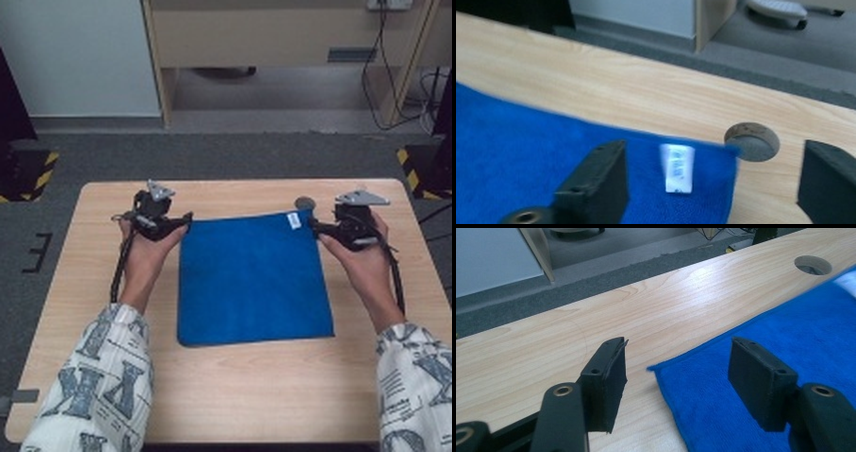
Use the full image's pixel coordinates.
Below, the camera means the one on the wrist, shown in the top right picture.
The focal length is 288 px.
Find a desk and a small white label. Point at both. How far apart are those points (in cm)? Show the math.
Desk: at (752, 141), depth ≈ 26.6 cm
Small white label: at (678, 168), depth ≈ 22.5 cm
Difference in the image plane ≈ 7.0 cm
Depth difference = 26.6 − 22.5 = 4.1 cm
Total distance = √(difference in the image plane² + depth difference²) = √(7.0² + 4.1²) = 8.1 cm
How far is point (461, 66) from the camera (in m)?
0.351
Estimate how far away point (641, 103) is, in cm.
30.0
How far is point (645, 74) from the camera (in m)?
0.336
